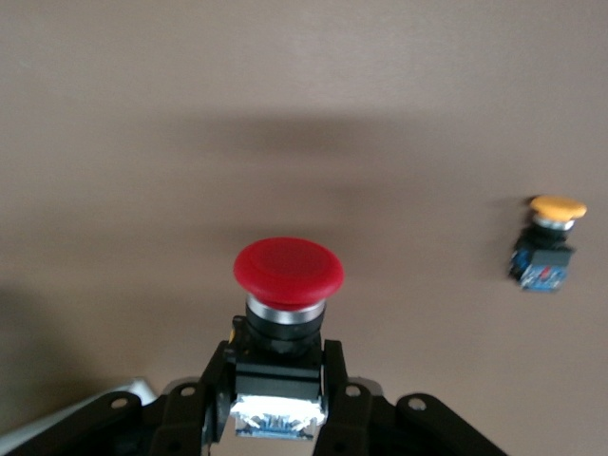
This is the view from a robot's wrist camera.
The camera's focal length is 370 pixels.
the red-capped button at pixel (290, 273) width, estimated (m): 0.039
